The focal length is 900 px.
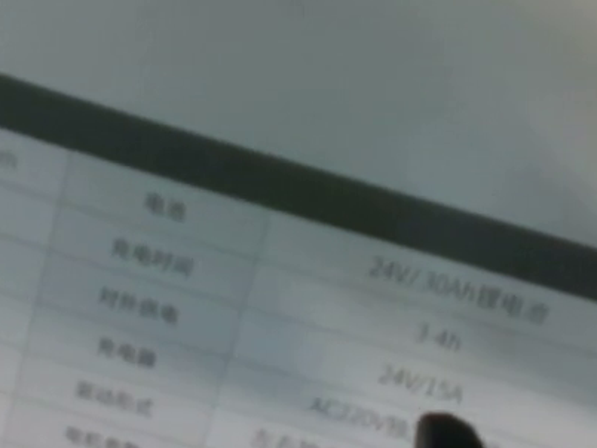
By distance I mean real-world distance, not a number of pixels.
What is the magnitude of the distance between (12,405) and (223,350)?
0.040m

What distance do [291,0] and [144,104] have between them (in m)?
0.029

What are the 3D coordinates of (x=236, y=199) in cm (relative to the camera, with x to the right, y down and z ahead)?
(-1.0, -0.4, 14.6)

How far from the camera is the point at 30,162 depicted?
0.150 m

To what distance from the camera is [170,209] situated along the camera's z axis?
14.8 centimetres

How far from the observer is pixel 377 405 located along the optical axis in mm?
150

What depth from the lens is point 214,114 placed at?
0.145 metres

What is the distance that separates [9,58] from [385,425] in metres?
0.087

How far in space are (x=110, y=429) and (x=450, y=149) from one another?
0.076m

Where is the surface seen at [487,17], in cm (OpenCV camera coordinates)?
(2.8, -3.1, 13.6)

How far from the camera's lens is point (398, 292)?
14.6 centimetres

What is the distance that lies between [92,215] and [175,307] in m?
0.021

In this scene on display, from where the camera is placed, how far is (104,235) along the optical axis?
0.493ft

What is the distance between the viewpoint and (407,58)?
0.455ft

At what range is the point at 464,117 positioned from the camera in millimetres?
139

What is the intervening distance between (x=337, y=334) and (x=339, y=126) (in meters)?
0.034

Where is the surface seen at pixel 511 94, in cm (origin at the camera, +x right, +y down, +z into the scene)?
(3.2, -2.0, 13.8)

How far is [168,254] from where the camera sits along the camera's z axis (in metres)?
0.149
